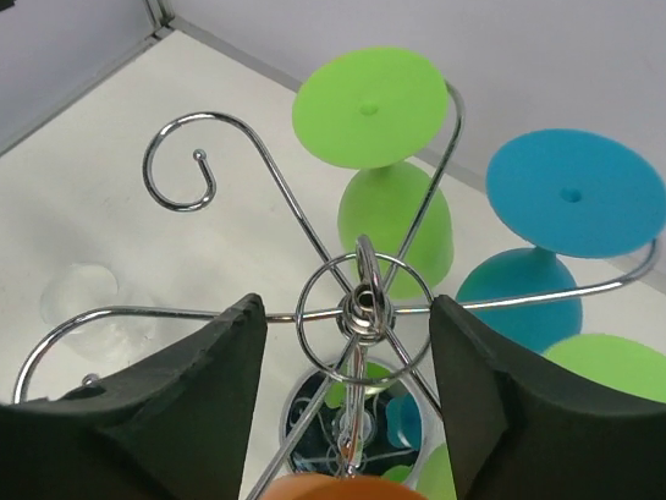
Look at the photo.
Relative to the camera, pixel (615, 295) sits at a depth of 21.0in.
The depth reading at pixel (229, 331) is 4.3in.
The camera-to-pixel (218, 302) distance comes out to 21.3in.
